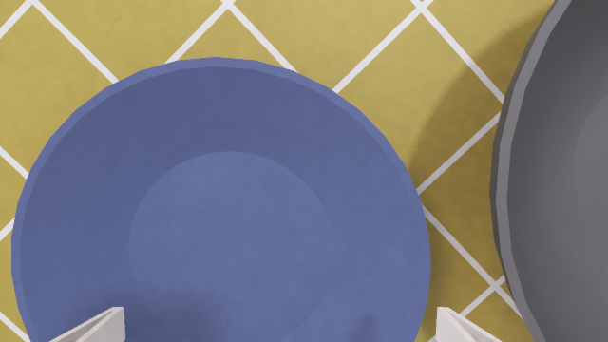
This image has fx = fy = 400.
[INFO] sideways offset of the plate at (221, 214) from fingertips: 2.5 centimeters left
[INFO] the surface at (25, 48) L/R of the jaws: left
[INFO] the surface at (590, 48) side relative to gripper (left/right): right
